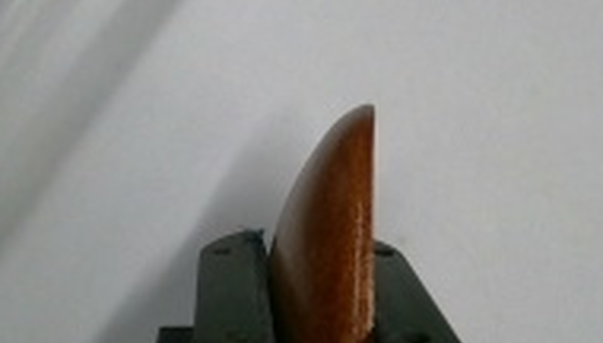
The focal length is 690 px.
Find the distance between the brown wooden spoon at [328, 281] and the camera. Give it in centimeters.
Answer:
Maybe 8.0 cm.
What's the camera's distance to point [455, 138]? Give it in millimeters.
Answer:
Roughly 142 mm from the viewpoint.
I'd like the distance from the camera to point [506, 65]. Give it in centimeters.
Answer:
Roughly 15.4 cm from the viewpoint.
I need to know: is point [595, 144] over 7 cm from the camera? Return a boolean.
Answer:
true
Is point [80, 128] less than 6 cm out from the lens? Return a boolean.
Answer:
false
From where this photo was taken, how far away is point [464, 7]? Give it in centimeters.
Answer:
It's 15.9 cm away.
